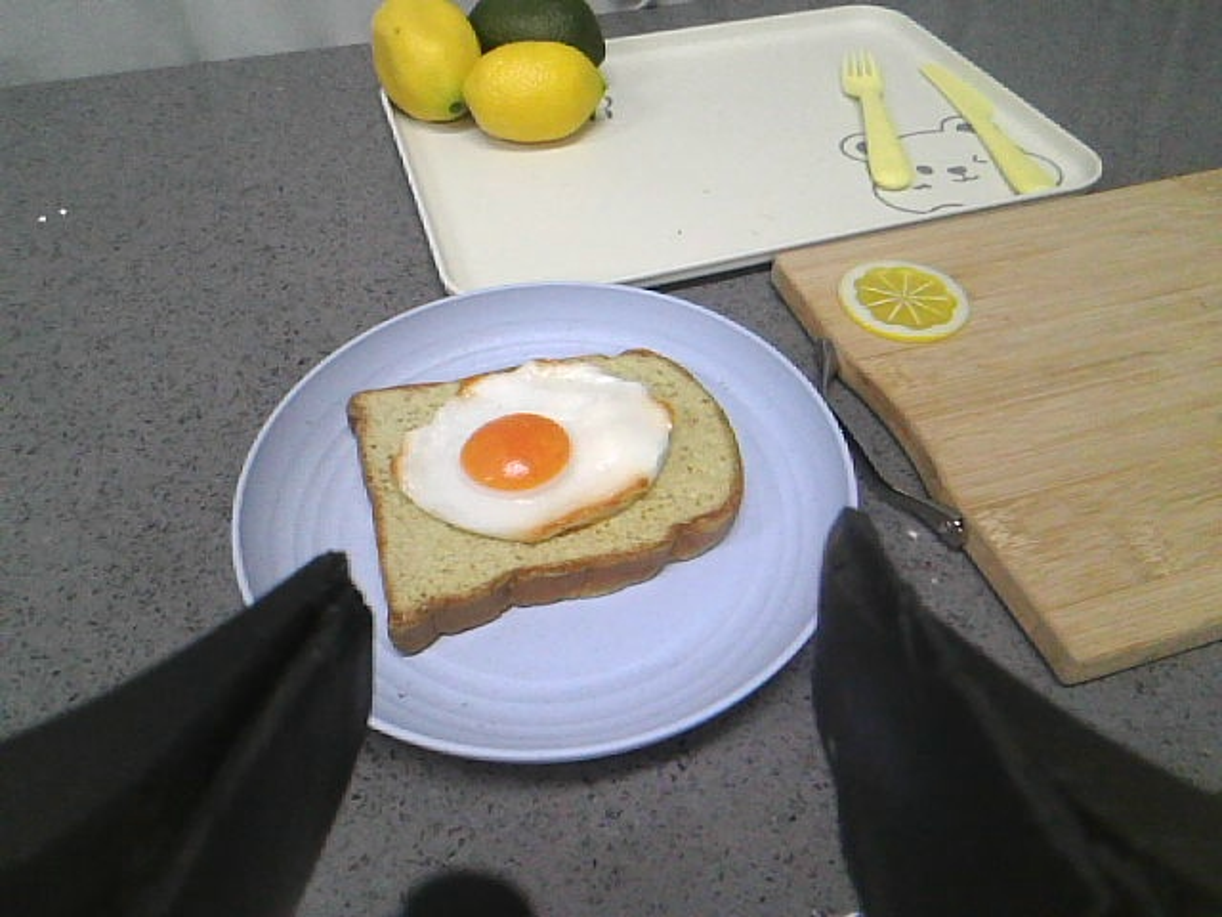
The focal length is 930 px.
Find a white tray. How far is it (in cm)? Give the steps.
Location: (718, 163)
Opposite edges: (418, 207), (1000, 86)
Apparent span = √((1000 − 418)² + (207 − 86)²) = 594 px
True span ≈ 37.6 cm
Depth = focal length × true span / apparent span = 930 × 37.6 / 594 = 58.9 cm
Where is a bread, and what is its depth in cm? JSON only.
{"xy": [451, 577], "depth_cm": 32.0}
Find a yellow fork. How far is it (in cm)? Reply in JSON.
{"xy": [860, 71], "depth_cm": 62.3}
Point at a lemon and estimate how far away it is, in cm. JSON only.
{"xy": [426, 46], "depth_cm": 55.1}
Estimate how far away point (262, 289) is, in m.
0.48
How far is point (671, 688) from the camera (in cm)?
30.9
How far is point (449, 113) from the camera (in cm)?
57.2
